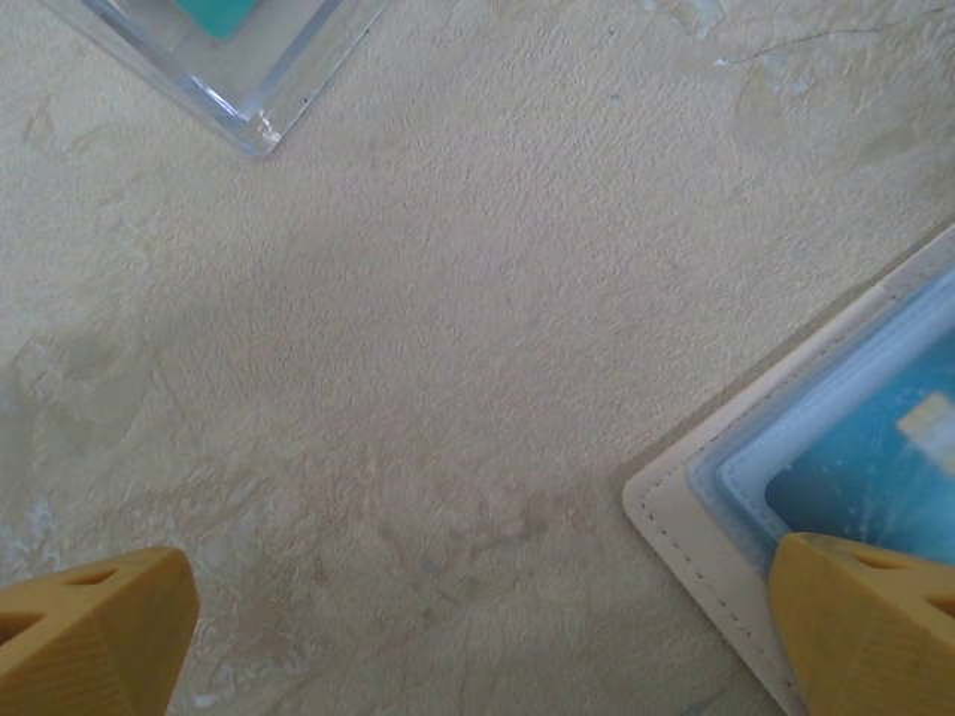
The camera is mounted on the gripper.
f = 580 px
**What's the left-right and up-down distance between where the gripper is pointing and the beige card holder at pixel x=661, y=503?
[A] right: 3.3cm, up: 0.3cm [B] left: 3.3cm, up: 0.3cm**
A

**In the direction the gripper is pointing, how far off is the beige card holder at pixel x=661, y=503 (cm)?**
1.1cm

